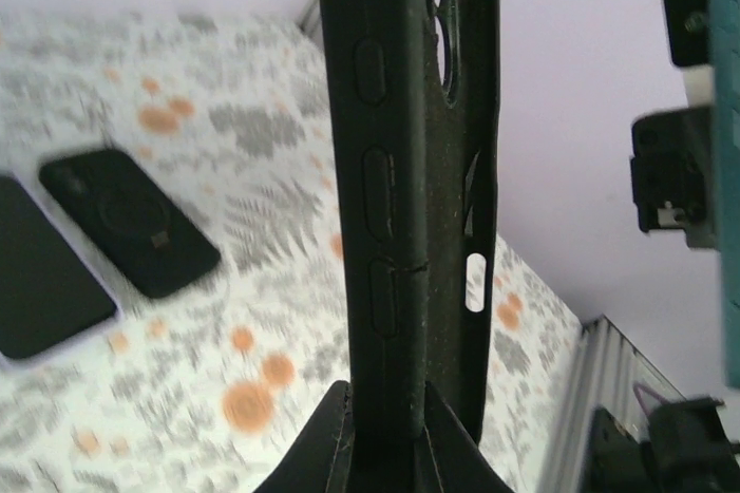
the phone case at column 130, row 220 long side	0.146 meters
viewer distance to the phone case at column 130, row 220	0.373 meters
